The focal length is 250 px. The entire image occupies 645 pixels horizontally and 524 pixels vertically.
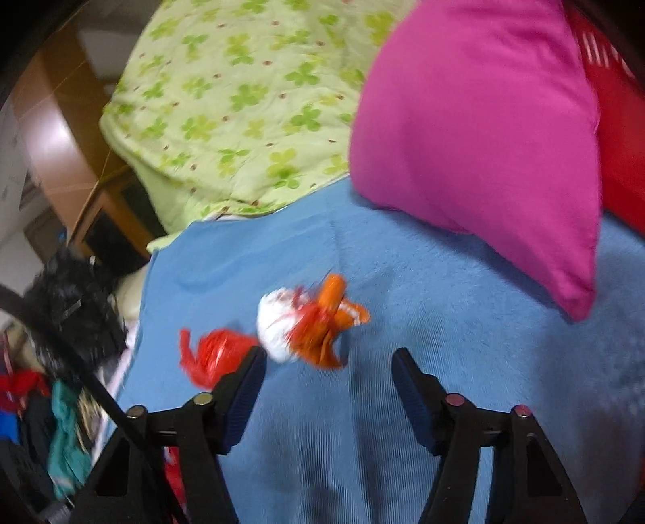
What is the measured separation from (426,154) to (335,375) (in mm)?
183

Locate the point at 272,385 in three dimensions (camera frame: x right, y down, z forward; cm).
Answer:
(-4.7, 8.8, 20.0)

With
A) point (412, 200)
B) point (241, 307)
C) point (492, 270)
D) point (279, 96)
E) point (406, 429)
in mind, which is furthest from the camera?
point (279, 96)

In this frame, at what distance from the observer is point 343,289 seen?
19.4 cm

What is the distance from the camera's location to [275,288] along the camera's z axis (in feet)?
0.989

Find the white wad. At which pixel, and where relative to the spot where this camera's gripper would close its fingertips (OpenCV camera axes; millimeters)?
(278, 322), offset (-38, -7, 60)

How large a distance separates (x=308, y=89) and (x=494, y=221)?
2.363ft

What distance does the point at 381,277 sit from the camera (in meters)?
0.224

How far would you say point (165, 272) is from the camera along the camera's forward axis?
1.593 feet

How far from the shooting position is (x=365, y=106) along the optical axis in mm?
239

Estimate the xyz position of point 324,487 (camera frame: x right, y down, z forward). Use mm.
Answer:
(-1, 128, 119)

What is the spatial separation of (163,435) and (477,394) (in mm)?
159

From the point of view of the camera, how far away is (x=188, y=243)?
1.621 feet

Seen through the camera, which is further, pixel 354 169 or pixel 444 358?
pixel 354 169

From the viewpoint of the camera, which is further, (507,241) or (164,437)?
(507,241)

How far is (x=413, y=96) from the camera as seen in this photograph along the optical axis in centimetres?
15.0

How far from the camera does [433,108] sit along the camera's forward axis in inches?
5.35

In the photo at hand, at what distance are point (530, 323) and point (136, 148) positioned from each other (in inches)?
41.55
